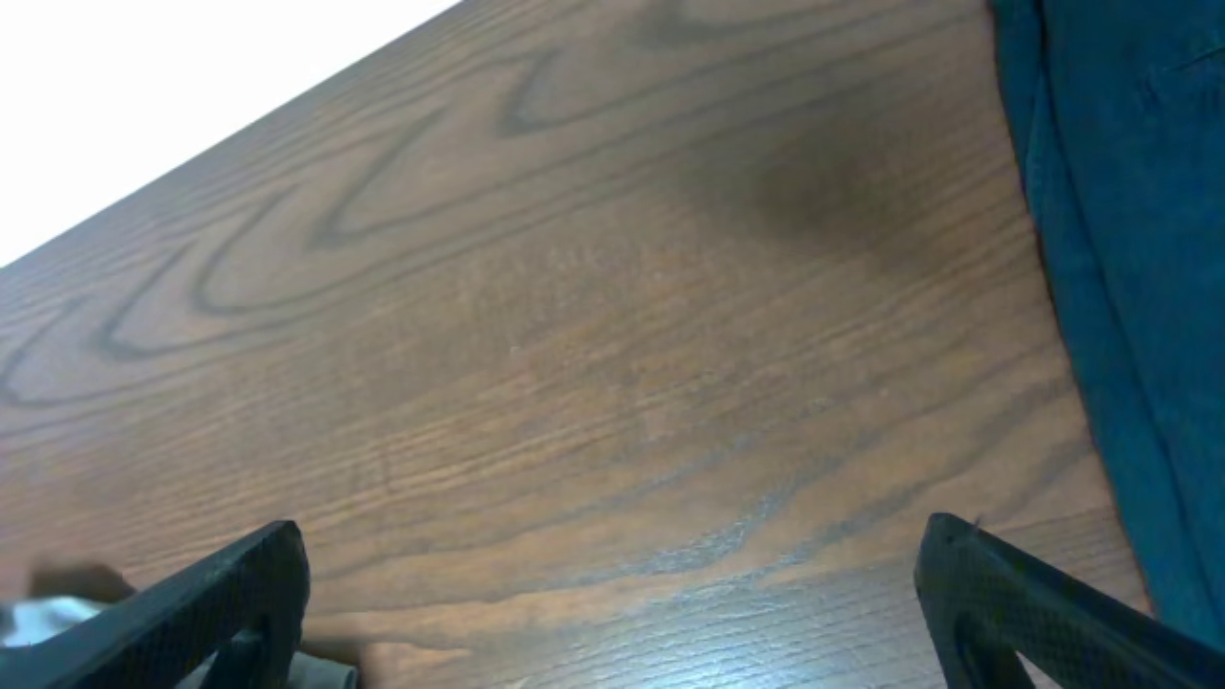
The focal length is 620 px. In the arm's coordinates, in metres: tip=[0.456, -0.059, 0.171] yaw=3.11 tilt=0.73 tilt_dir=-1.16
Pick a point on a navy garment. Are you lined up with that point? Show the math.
Navy garment: at (1113, 64)
Spot straight below the gripper: (759, 514)
Offset right in the image ≈ 0.140 m
Offset up in the image ≈ 0.168 m
Image right, in the arm's axes = (cos(yaw), sin(yaw)) = (cos(3.11), sin(3.11)) = (-1.000, 0.032)
Image up, in the arm's axes = (-sin(yaw), cos(yaw)) = (-0.032, -1.000)
Move = offset right * image right + offset up * image up = 0.140 * (-1.000, 0.032) + 0.168 * (-0.032, -1.000) = (-0.145, -0.164) m
New position = tip + move = (0.456, -0.059) + (-0.145, -0.164) = (0.311, -0.223) m
Length of the move = sqrt((-0.145)^2 + (-0.164)^2) = 0.219 m
Lined up (within 0.02 m)? 0.219 >= 0.02, so no
